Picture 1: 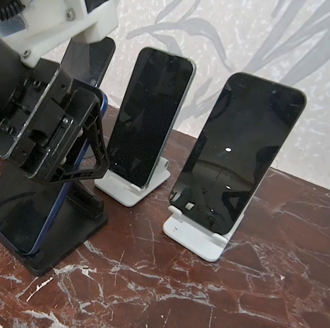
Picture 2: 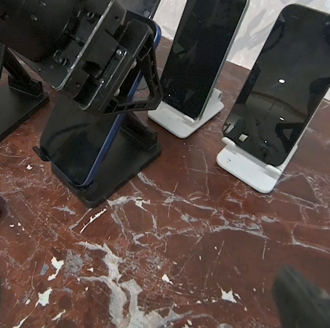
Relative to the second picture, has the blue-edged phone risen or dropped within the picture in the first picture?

dropped

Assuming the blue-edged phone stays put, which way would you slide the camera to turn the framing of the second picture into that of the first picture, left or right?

right

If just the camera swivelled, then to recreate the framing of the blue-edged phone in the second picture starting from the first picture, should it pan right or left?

left

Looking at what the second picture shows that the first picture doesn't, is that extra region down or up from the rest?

down

